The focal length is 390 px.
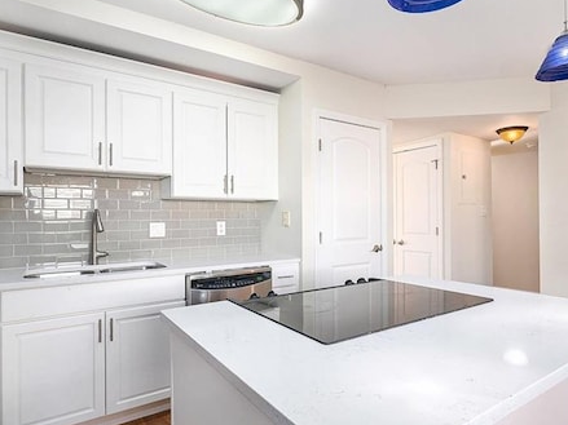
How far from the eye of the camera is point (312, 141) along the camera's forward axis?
10.3ft

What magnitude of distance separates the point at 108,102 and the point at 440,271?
364 centimetres

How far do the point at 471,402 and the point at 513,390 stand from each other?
0.11 metres

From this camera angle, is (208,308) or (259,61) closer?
(208,308)

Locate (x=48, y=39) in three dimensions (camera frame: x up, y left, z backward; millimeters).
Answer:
(1081, 1441, -2573)

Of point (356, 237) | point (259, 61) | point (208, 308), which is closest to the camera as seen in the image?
point (208, 308)

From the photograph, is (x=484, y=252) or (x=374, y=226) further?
(x=484, y=252)

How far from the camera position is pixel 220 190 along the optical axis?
10.1 feet

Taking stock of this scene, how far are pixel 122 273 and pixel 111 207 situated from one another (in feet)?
2.17

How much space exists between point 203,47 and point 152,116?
59cm

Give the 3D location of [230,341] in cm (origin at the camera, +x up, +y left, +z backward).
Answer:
(-35, 14, -112)

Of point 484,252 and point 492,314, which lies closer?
point 492,314

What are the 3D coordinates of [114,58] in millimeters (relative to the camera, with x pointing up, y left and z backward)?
(993, 1071, -2617)

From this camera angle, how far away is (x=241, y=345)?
1.09 meters

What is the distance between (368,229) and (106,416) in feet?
7.55

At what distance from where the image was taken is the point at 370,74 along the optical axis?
3318mm

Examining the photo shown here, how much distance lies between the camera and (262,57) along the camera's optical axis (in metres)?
2.88

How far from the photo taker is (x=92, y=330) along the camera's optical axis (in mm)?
2343

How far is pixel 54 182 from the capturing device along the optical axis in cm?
274

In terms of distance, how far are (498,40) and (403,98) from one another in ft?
3.73

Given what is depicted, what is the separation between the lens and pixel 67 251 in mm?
2759

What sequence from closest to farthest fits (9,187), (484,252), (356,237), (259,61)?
(9,187), (259,61), (356,237), (484,252)

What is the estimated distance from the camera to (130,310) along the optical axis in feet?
8.01
